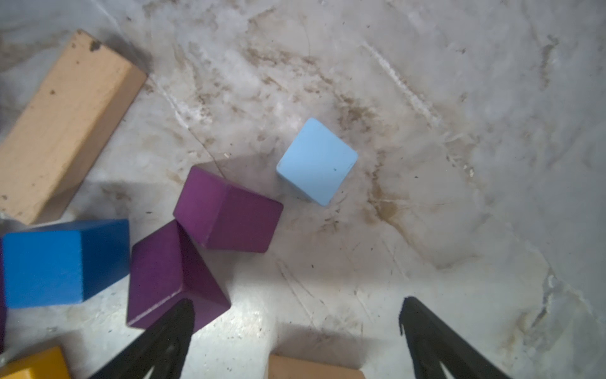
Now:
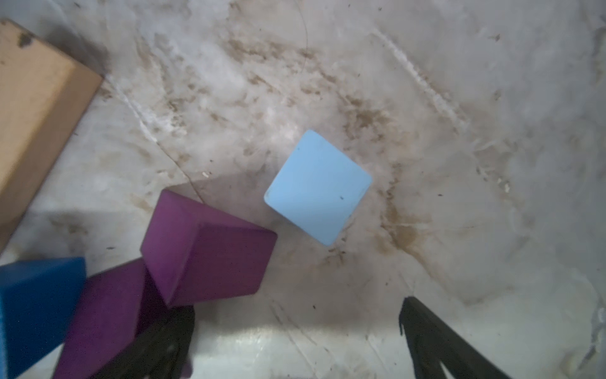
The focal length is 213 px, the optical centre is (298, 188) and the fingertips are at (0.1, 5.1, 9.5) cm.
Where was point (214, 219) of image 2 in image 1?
[236, 186]
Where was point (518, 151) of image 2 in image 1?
[480, 143]
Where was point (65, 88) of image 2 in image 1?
[123, 83]
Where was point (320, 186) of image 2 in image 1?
[318, 160]
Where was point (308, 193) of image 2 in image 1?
[309, 165]
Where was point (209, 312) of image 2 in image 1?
[227, 268]
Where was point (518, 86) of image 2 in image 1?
[481, 90]
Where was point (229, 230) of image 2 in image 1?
[248, 194]
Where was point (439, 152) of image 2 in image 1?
[416, 142]
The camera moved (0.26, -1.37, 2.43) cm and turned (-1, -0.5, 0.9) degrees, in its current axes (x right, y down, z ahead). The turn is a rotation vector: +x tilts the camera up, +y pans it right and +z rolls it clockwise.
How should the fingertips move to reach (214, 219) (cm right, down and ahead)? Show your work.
In image 1: (236, 186)
Lens distortion: small
Without the rotation = (236, 186) rotated by (1, 0.5, -0.9) degrees = (238, 183)
Shift in y = 183 - 219 = -36 px
Pixels from centre = 183 - 188 = -5 px
Depth = (focal length * move down - pixels from centre * move ahead) / shift = (213 * (-1.37) - (-5) * 2.43) / (-36) = (-291.81 - (-12.15)) / (-36) = -279.66 / (-36) = 7.8 cm
Right of the camera = (x - centre x) * depth / focal length = (214 - 298) * 7.8 / 213 = -3.1 cm
Down from the camera = (y - centre y) * depth / focal length = (219 - 188) * 7.8 / 213 = 1.1 cm
From the fingertips = (right, down, depth) - fingertips = (-3.1, 1.1, 7.8) - (0.1, 5.1, 9.5) = (-3.2, -4.0, -1.7) cm
Between the fingers? no
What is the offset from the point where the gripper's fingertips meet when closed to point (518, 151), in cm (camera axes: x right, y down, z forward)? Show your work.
In image 1: (480, 143)
Lens distortion: small
Without the rotation = (480, 143) rotated by (1, 0.5, -0.9) degrees = (483, 136)
Shift in x = 483 - 518 = -35 px
Pixels from centre = 483 - 298 = 185 px
Depth = (focal length * move right - pixels from centre * move ahead) / shift = (213 * 0.26 - 185 * 2.43) / (-35) = (55.38 - 449.55) / (-35) = -394.17 / (-35) = 11.3 cm
Right of the camera: about 11.7 cm
Down from the camera: about -1.8 cm
From the fingertips = (right, down, depth) - fingertips = (11.7, -1.8, 11.3) - (0.1, 5.1, 9.5) = (11.6, -6.9, 1.8) cm
Between the fingers? no
